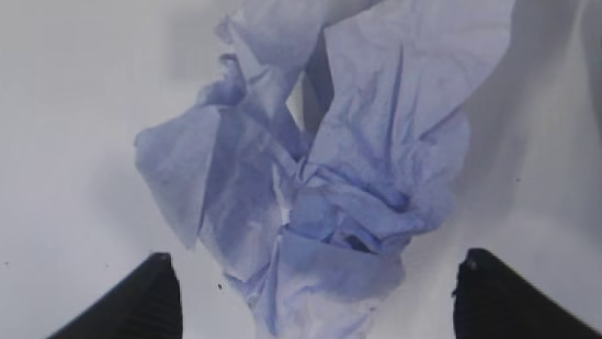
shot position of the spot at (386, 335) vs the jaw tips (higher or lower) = lower
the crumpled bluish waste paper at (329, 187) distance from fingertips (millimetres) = 22
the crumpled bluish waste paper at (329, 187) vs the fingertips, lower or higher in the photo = higher
